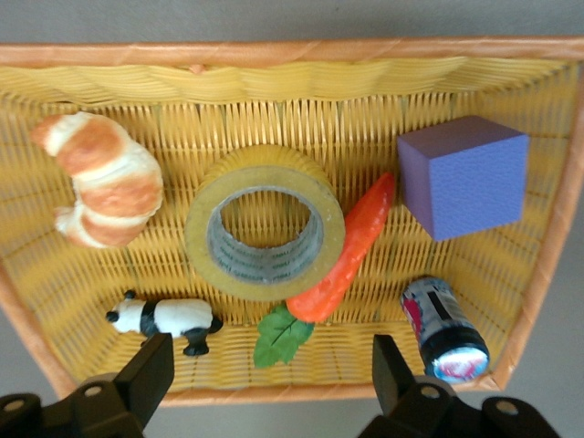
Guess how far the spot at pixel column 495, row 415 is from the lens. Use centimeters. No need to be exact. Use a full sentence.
The spot at pixel column 495, row 415 sits 9 cm from the camera.
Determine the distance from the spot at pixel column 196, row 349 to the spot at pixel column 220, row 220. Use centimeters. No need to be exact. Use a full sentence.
The straight-line distance between the spot at pixel column 196, row 349 and the spot at pixel column 220, row 220 is 12 cm.
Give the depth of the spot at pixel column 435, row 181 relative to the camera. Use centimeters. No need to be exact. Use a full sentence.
Relative to the camera, the spot at pixel column 435, row 181 sits at a depth of 22 cm.
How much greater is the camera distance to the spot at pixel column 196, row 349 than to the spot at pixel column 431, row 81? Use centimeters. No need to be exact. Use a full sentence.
The front-to-back separation from the spot at pixel column 431, row 81 back to the spot at pixel column 196, row 349 is 9 cm.
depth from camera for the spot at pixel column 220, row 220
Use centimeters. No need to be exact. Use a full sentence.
The z-distance from the camera to the spot at pixel column 220, row 220 is 28 cm.
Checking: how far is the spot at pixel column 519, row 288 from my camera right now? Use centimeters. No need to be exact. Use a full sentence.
The estimated depth of the spot at pixel column 519, row 288 from the camera is 27 cm.
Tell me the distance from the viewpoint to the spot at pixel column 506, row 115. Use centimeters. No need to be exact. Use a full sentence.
From the viewpoint of this photo, the spot at pixel column 506, row 115 is 25 cm away.
